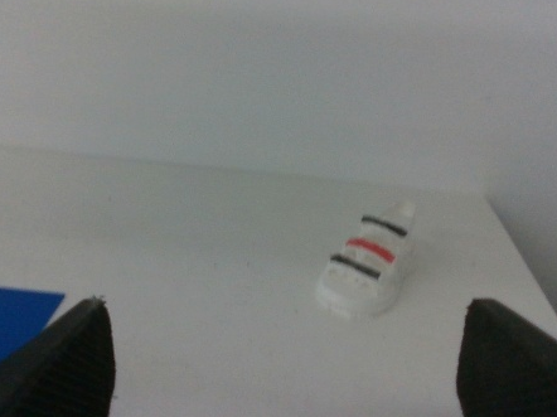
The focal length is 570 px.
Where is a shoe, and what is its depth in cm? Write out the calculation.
Pixel: (366, 263)
Edges: (345, 242), (403, 275)
Size in pixels = √((403 − 345)² + (275 − 242)²) = 67 px
Physical size ≈ 5.3 cm
Distance from the camera = focal length × physical size ÷ size in pixels = 570 × 5.3 ÷ 67 = 45.1 cm
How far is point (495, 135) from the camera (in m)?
0.62
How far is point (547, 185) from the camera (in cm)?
63.9
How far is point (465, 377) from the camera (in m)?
0.12
